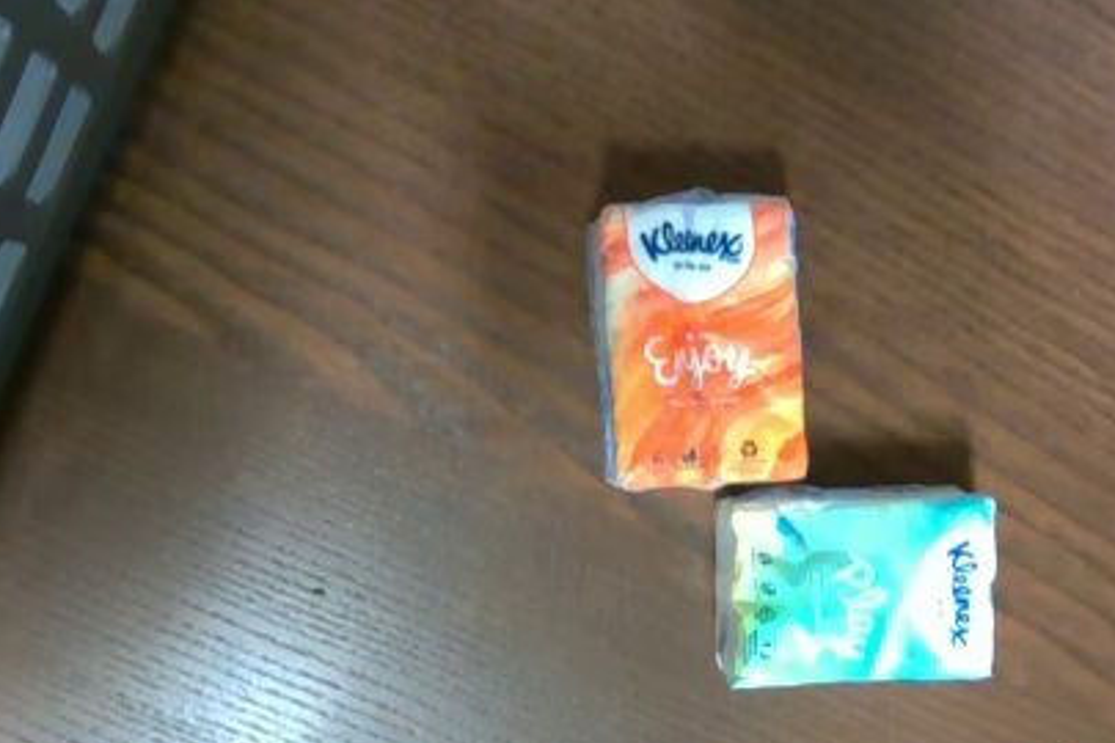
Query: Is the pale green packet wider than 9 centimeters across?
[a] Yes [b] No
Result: [b]
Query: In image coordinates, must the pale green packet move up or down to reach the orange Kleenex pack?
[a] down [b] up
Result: [b]
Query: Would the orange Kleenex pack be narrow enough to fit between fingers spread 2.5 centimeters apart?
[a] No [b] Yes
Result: [a]
